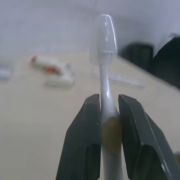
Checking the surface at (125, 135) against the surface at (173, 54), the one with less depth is the surface at (125, 135).
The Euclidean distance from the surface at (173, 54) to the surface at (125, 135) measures 0.921 m.
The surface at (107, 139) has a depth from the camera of 0.078 m.
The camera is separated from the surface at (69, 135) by 0.066 m.
